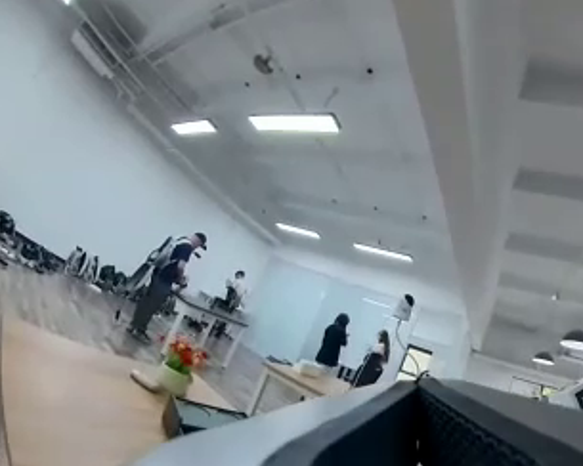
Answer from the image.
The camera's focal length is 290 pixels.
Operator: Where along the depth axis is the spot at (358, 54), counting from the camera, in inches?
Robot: About 106.6 inches.
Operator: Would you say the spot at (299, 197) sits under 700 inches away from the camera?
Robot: yes
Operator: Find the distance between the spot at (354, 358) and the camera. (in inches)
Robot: Approximately 212.9 inches.
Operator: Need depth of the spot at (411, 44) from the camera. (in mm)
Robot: Close to 878 millimetres.
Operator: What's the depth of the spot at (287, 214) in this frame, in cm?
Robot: That's 754.8 centimetres.
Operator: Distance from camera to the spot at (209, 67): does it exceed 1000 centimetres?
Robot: no
